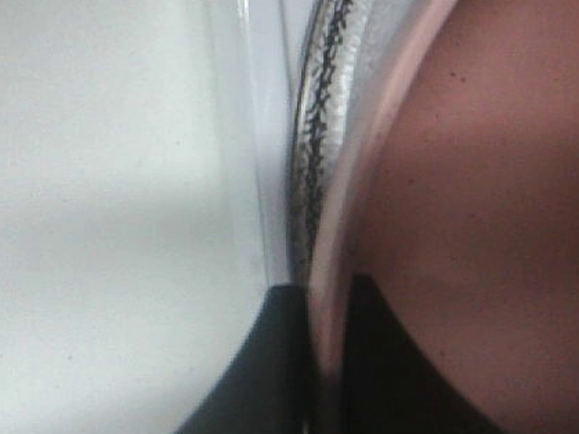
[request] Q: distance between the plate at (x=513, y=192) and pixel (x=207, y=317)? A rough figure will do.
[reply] Roughly 9 cm.
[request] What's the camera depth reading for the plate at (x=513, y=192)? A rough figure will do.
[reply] Roughly 14 cm.
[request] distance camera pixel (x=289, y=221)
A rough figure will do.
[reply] Roughly 13 cm.
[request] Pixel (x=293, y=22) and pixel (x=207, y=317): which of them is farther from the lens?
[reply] Pixel (x=207, y=317).
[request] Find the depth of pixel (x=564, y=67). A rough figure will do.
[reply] Roughly 14 cm.
